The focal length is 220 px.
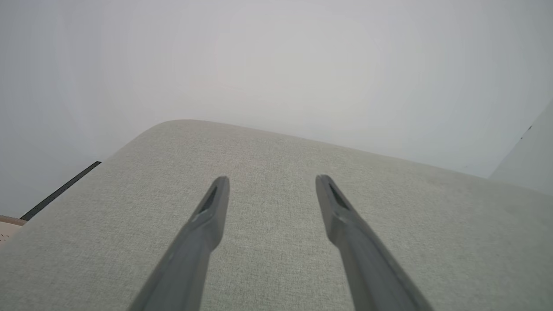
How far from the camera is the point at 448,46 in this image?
0.526 metres

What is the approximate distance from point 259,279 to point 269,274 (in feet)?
0.035

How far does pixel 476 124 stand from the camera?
63.2 centimetres

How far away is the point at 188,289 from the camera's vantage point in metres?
0.062

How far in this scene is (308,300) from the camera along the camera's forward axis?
0.659 ft

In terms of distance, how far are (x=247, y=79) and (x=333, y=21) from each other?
0.861 feet

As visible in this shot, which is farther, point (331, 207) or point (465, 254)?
point (465, 254)

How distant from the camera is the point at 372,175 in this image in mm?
390

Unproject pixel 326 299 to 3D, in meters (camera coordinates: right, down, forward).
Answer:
(0.046, 0.134, 0.204)

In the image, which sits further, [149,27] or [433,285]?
[149,27]

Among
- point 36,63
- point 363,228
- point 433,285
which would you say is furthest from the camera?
point 36,63

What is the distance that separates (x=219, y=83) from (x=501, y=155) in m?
0.918

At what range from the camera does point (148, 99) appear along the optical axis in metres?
0.655

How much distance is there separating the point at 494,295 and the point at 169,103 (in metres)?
0.780

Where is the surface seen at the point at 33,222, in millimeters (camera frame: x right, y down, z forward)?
(-270, 75, 223)

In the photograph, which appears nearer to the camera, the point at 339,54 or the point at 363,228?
the point at 363,228

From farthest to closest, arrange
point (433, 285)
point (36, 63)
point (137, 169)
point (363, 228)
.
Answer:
1. point (36, 63)
2. point (137, 169)
3. point (433, 285)
4. point (363, 228)

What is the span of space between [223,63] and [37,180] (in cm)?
70.9

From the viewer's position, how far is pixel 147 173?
0.312 m

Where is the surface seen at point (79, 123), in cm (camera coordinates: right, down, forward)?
(-68.9, -11.2, 72.4)

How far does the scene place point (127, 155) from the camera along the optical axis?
350mm

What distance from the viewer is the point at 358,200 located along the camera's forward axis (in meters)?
0.319

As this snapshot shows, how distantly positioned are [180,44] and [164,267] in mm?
644
